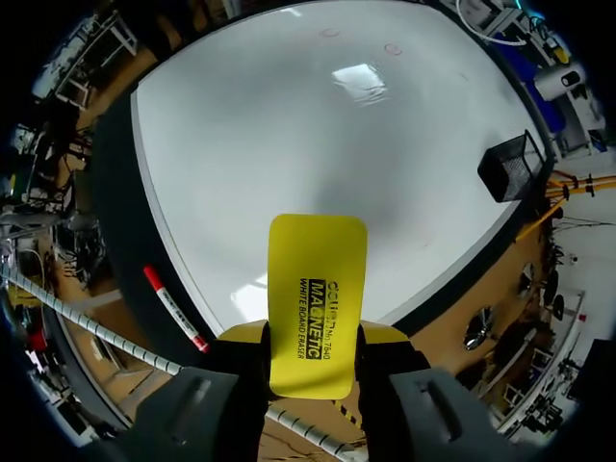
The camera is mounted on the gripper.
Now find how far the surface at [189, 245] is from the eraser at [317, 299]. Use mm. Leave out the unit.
196
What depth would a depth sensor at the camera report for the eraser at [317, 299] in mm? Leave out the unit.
92
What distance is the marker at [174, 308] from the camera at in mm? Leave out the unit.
211
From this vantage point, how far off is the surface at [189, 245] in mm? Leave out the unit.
213
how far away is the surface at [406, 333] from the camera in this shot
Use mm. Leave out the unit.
230
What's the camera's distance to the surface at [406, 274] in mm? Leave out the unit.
224
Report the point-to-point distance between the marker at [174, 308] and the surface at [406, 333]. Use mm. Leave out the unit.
312
